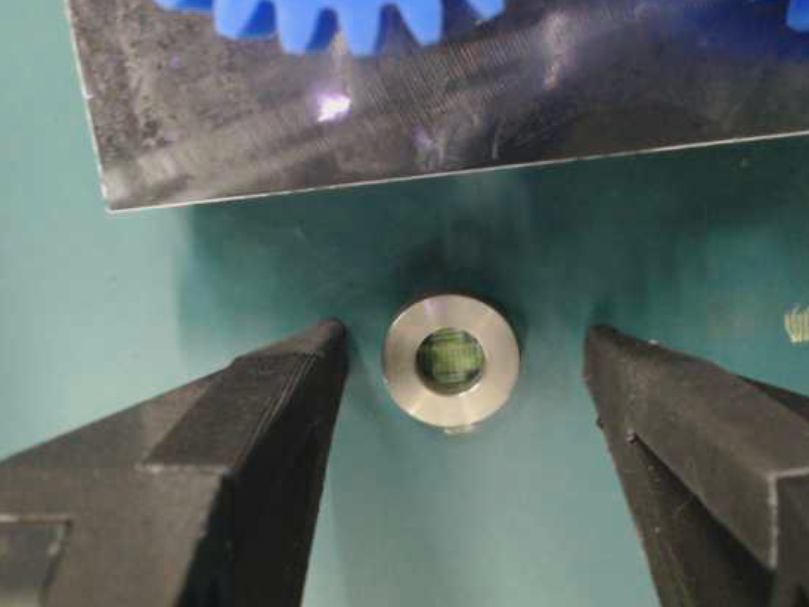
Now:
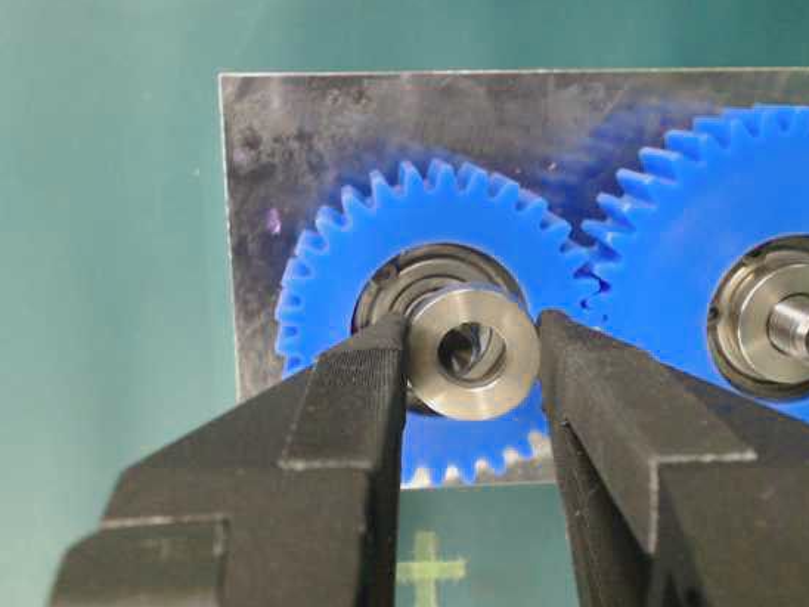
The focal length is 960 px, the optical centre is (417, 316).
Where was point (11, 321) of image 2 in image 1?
out of view
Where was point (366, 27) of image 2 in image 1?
out of view
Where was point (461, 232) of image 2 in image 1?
out of view
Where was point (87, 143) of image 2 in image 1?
out of view
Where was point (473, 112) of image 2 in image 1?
out of view
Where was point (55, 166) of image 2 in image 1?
out of view
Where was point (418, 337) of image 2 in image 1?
moved
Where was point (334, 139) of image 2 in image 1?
out of view
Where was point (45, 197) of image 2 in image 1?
out of view
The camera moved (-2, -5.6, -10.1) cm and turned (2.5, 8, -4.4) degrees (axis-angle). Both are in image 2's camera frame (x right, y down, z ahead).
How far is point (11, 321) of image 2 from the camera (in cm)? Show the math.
Match in image 1: out of view, so can't triangulate
Depth by eye ≈ 24.1 cm
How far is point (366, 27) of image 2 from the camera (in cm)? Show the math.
Match in image 1: out of view, so can't triangulate
Depth by eye ≈ 23.2 cm
